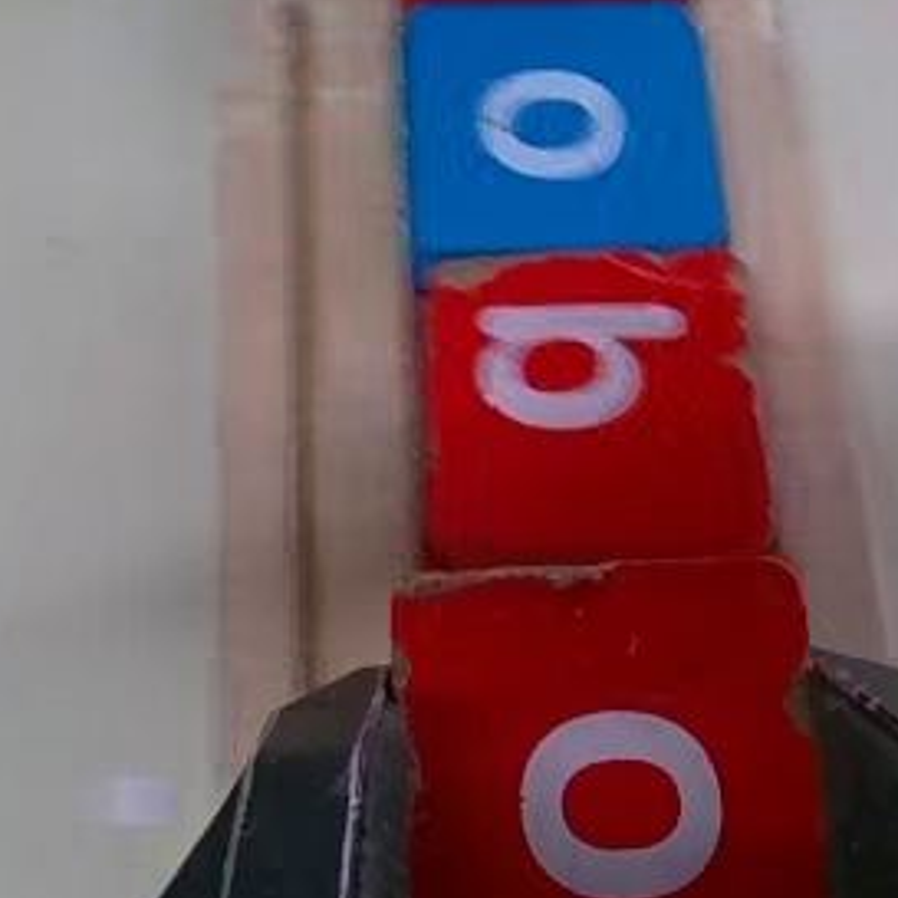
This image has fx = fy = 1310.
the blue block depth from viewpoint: 12.8 cm
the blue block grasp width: 3.0 cm
